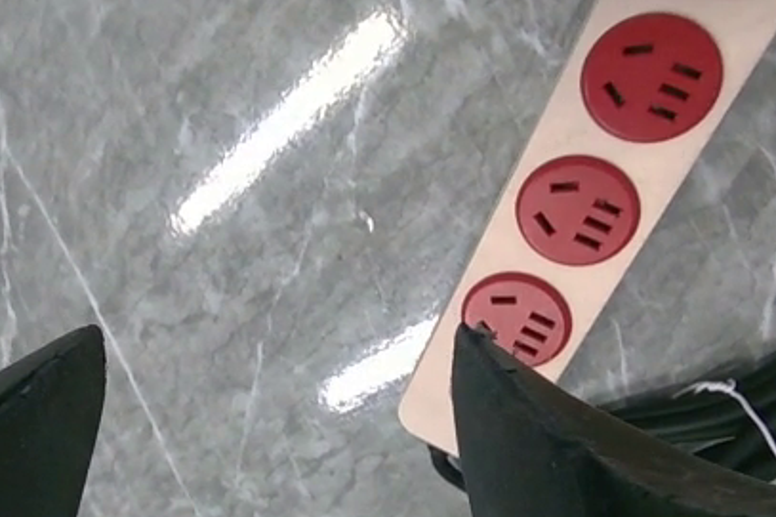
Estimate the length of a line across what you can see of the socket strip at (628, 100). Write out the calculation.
True size ≈ 4.5 cm
Edge pixels: (569, 63), (703, 147)
Size in pixels = √((703 - 569)² + (147 - 63)²) = 158 px
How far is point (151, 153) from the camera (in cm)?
32.3
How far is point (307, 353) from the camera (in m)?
0.335
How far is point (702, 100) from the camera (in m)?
0.207
